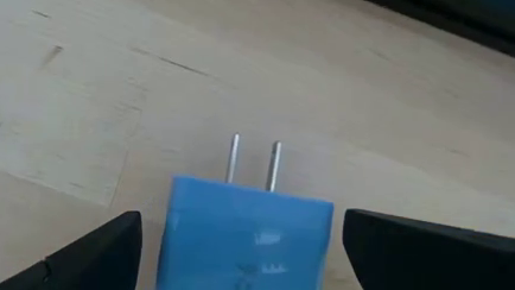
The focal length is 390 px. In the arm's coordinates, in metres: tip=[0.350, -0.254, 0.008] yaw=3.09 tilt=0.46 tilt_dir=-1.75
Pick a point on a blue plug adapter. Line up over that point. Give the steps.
Blue plug adapter: at (237, 287)
Spot straight below the gripper: (248, 228)
Gap right in the image ≈ -0.003 m
Gap up in the image ≈ -0.015 m
Image right, in the arm's axes = (cos(yaw), sin(yaw)) = (cos(3.09), sin(3.09)) = (-0.999, 0.052)
Image up, in the arm's axes = (-sin(yaw), cos(yaw)) = (-0.052, -0.999)
Move = gap right * image right + gap up * image up = -0.003 * (-0.999, 0.052) + (-0.015) * (-0.052, -0.999) = (0.004, 0.015) m
Goal = tip + move = (0.350, -0.254) + (0.004, 0.015) = (0.354, -0.239) m
Length of the move = sqrt(0.004^2 + 0.015^2) = 0.016 m
Already lined up (within 0.02 m)? 0.016 < 0.02, so yes
